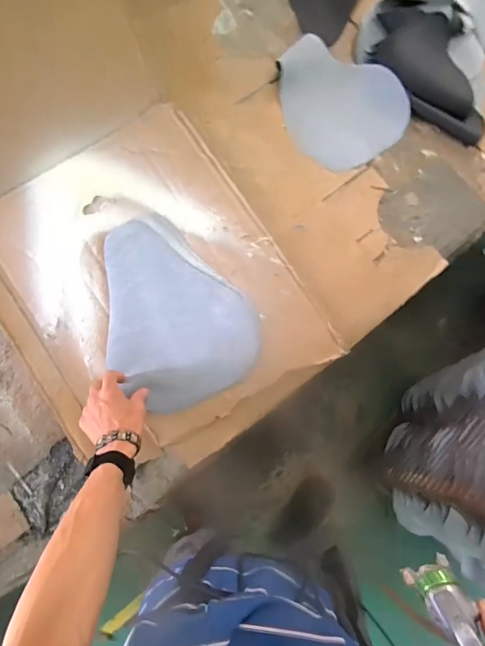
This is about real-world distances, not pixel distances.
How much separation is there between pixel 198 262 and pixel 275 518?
1.123 m

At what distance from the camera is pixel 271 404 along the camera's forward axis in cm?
67.5

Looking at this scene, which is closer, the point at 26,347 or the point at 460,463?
the point at 26,347

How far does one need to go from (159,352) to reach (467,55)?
2.978 ft

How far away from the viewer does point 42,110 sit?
2.325 feet

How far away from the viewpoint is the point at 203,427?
0.657m

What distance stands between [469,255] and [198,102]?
1.315 m

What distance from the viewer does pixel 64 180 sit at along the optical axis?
0.716 m

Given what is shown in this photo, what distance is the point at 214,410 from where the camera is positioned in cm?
66.1

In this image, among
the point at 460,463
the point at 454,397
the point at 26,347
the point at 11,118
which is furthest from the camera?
the point at 454,397

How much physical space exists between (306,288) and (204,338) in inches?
7.79

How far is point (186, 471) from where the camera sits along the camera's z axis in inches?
25.38

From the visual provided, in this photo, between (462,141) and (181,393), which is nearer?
(181,393)

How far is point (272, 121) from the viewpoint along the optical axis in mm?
807

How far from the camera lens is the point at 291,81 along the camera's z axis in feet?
2.795

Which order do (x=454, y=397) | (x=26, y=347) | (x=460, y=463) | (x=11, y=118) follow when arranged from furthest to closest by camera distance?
(x=454, y=397), (x=460, y=463), (x=11, y=118), (x=26, y=347)

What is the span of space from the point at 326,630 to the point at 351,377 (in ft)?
4.706

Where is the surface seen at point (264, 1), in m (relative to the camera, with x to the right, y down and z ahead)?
(0.040, -0.649, 0.898)

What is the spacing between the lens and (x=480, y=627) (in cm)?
24.8

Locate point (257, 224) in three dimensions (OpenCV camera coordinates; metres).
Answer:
(0.023, -0.171, 0.734)

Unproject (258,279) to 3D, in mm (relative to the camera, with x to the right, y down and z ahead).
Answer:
(26, -72, 709)

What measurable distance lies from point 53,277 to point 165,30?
0.471 m
